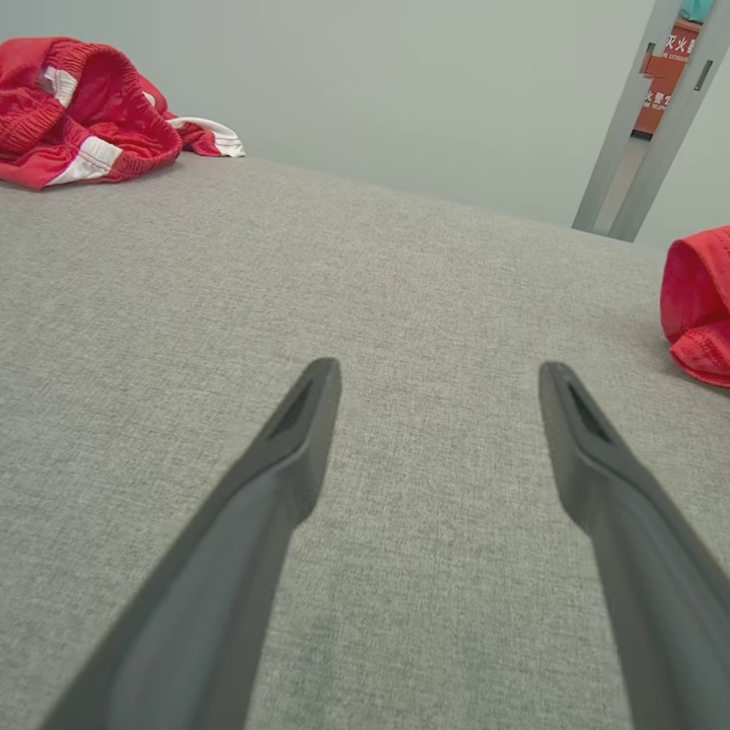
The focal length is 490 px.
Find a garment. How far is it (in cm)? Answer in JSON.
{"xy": [53, 118], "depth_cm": 33.1}
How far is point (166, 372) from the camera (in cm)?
21.3
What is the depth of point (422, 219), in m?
0.38
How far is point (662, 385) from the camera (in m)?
0.26
